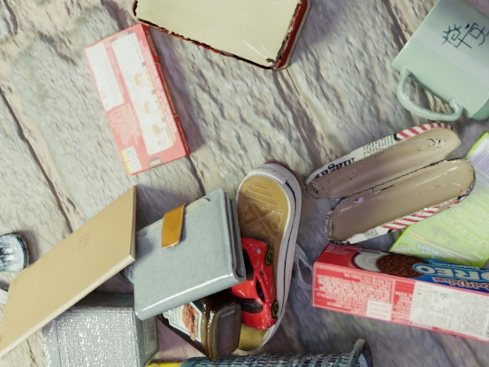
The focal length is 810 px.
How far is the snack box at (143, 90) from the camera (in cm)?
91.2
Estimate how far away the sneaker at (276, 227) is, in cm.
88.0
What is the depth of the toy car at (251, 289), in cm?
83.3
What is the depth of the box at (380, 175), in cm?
82.0
